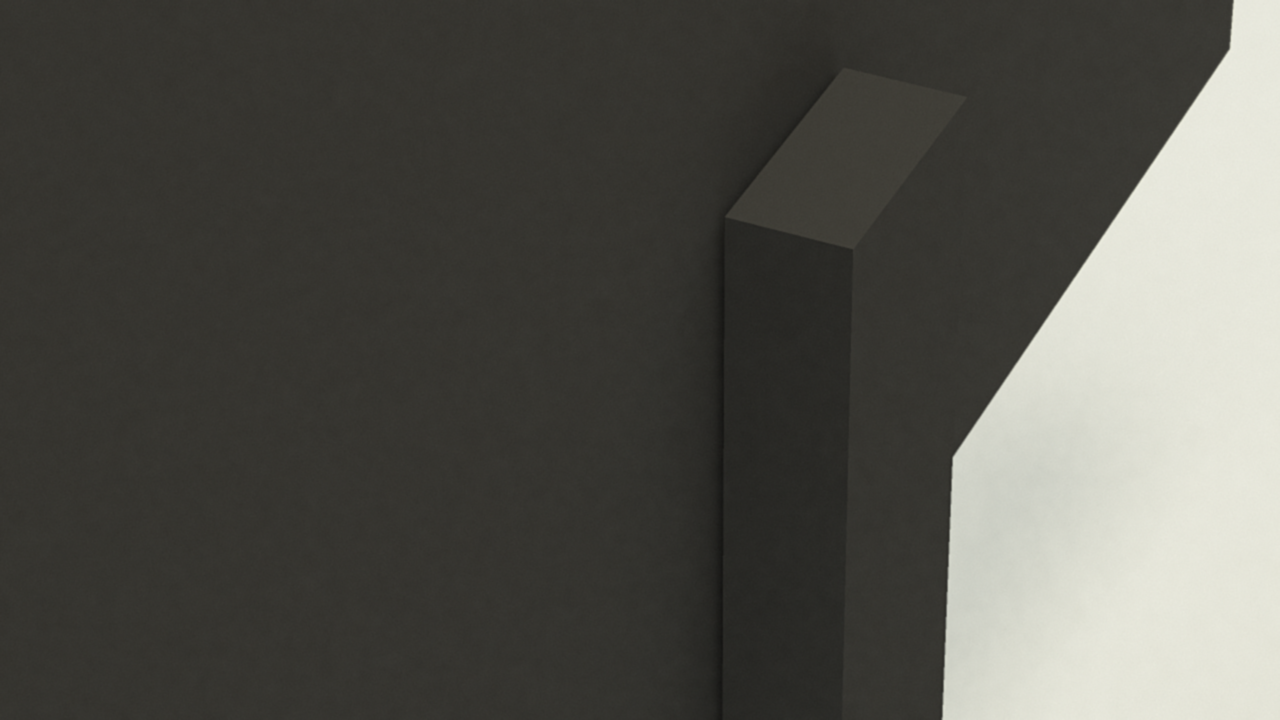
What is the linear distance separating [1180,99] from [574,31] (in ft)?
1.270

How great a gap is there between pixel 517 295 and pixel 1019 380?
527 mm

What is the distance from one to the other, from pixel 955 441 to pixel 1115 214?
10.0 centimetres

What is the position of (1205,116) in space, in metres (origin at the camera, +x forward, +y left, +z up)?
(1.396, -0.166, 0.071)

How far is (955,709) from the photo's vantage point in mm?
1178

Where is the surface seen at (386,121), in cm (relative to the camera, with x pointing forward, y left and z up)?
(71.3, 3.8, 3.6)

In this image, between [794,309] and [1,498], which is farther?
[794,309]

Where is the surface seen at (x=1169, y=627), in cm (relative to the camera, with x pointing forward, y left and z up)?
(120.4, -13.4, -6.8)

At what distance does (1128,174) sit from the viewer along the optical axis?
1.107m

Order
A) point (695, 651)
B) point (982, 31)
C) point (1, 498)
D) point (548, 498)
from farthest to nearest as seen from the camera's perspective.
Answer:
point (982, 31), point (695, 651), point (548, 498), point (1, 498)

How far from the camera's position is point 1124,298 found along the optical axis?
1.321 meters

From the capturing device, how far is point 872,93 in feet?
2.916

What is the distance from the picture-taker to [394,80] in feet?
2.336

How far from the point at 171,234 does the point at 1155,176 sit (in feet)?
2.451

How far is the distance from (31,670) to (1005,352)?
43.4cm

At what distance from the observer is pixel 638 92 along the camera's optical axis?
806 mm

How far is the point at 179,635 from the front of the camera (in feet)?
2.264

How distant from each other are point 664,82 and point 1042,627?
41.7 centimetres

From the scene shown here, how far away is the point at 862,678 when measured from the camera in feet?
3.007

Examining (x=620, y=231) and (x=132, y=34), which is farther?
(x=620, y=231)

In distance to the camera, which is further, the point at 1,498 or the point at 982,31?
the point at 982,31

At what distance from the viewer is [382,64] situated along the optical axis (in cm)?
70.7

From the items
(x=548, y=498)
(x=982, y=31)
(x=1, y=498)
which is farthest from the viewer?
(x=982, y=31)
